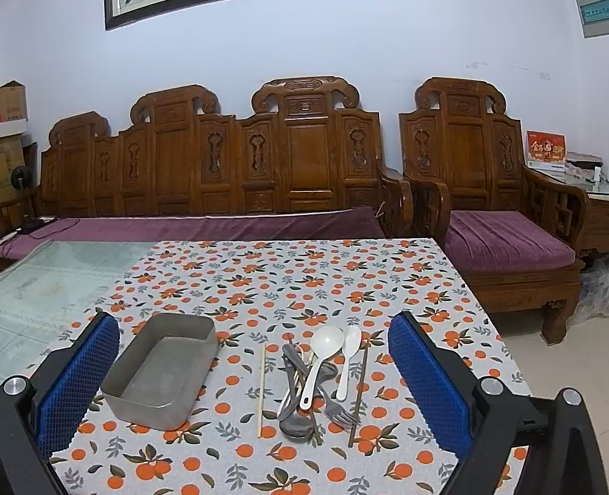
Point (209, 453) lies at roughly 13.5in from the camera.
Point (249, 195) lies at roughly 62.1in from the camera.
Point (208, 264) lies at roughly 33.0in from the camera.
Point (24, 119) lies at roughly 59.6in from the camera.
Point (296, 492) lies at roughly 11.7in from the camera.
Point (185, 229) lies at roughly 54.9in from the camera.
